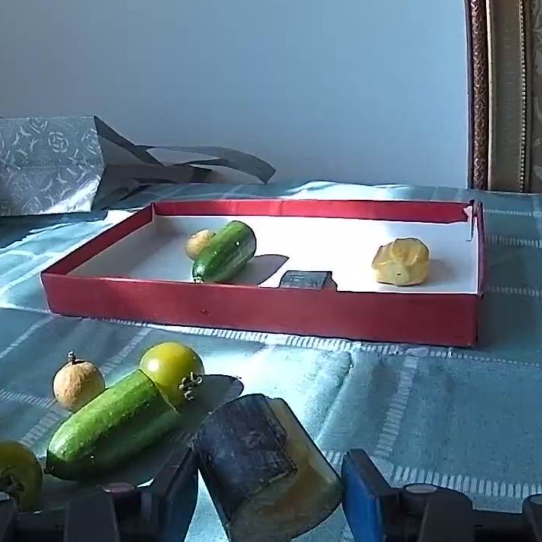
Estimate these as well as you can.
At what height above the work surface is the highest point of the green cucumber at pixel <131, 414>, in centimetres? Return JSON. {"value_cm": 2.9}
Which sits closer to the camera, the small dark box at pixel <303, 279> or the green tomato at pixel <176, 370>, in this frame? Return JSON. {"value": "green tomato"}
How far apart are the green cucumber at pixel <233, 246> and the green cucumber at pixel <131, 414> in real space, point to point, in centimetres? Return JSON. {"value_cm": 20.6}
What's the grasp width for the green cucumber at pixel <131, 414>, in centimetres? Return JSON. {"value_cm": 3.1}
